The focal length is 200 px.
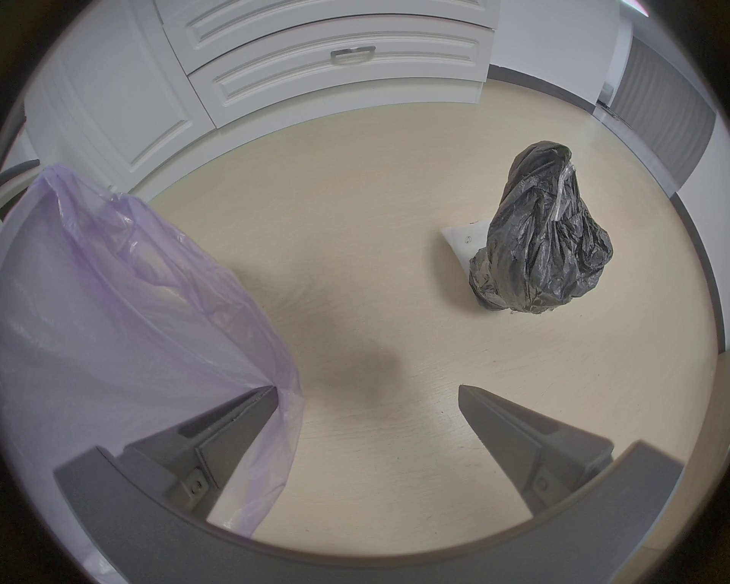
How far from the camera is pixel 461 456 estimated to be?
150mm

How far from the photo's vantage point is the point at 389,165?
31.2 centimetres

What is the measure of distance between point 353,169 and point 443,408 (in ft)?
1.24

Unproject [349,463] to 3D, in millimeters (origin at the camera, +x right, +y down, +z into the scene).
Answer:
(-16, 171, 160)

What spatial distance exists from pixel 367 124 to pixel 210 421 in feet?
1.86

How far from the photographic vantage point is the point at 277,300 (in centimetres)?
23.6

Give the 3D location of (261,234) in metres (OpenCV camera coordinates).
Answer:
(-0.165, -0.093, 0.283)

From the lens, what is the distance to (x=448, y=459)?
0.495 ft

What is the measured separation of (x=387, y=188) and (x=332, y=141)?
0.724 feet

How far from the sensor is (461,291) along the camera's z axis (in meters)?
0.21

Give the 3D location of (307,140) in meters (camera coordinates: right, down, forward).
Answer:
(-0.138, -0.365, 0.390)

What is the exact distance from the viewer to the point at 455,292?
0.21 m

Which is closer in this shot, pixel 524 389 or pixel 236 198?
pixel 524 389

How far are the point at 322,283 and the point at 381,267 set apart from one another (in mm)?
74

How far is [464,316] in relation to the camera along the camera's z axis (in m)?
0.20

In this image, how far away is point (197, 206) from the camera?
0.35m

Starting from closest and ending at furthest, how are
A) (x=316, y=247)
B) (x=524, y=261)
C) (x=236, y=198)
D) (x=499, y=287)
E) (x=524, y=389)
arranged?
(x=524, y=261) → (x=499, y=287) → (x=524, y=389) → (x=316, y=247) → (x=236, y=198)

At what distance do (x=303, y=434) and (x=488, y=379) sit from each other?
20.3 centimetres

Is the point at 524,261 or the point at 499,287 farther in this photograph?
the point at 499,287

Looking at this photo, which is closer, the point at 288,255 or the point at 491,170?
the point at 288,255

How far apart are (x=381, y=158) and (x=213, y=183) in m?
0.42

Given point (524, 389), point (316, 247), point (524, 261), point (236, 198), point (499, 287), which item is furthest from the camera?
point (236, 198)

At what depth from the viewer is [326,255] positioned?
252mm
